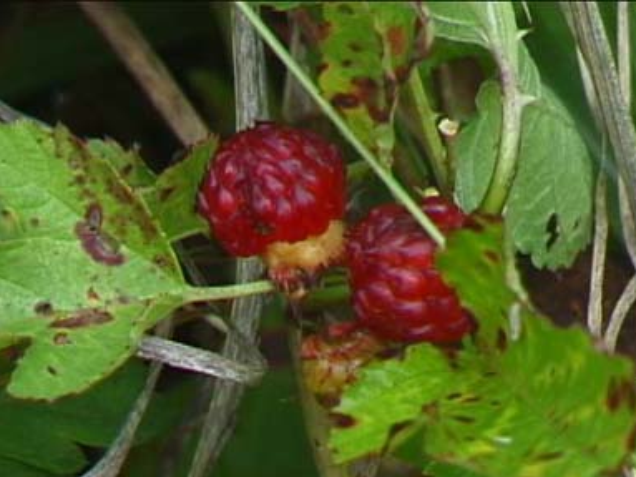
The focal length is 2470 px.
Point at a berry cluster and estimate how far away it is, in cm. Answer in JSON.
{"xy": [308, 233], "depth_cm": 22.3}
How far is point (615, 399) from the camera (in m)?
0.198
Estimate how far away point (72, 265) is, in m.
0.222
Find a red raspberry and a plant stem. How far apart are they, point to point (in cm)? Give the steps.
Red raspberry: pixel (278, 198), depth ≈ 22.2 cm
Plant stem: pixel (505, 140), depth ≈ 21.8 cm
Offset in the image plane ≈ 2.1 cm
Depth offset = 22.2 − 21.8 = 0.4 cm
Distance = √(offset in the image plane² + depth offset²) = √(2.1² + 0.4²) = 2.1 cm
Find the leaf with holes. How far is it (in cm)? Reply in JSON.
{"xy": [500, 389], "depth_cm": 21.0}
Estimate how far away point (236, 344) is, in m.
0.254
